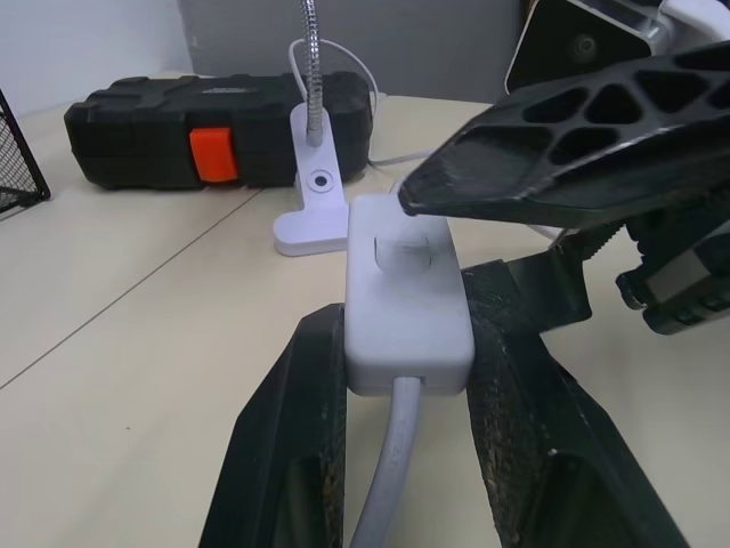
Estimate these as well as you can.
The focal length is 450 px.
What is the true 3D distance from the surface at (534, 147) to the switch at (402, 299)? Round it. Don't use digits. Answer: Three centimetres
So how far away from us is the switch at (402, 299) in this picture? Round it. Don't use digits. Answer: Eight centimetres
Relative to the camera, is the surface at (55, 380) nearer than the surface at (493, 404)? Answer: No
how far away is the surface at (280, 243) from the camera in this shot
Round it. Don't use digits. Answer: Twenty-nine centimetres
